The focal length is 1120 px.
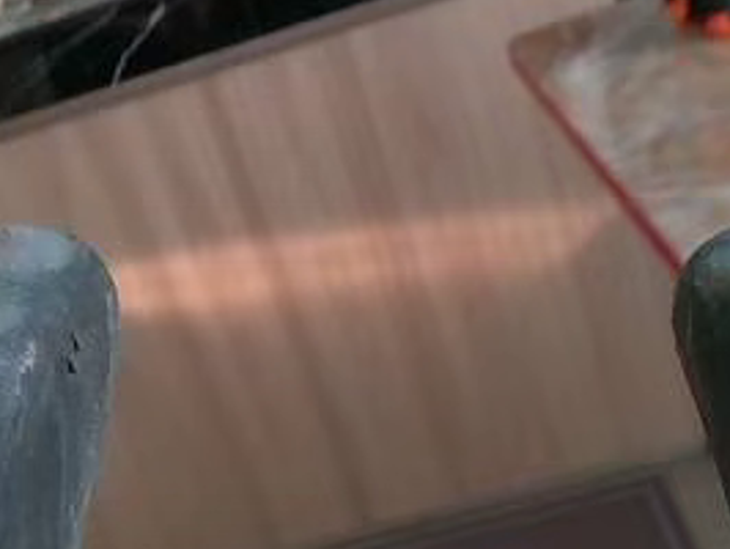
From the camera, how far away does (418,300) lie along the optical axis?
1282 mm

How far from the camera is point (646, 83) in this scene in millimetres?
719

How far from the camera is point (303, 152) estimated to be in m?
1.22

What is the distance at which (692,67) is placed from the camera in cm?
72.5

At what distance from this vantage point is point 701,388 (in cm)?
10.0

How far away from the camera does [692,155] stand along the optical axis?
552 mm

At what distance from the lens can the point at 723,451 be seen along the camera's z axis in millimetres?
96

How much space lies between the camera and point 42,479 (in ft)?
0.25

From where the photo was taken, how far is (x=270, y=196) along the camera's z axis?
4.082 ft
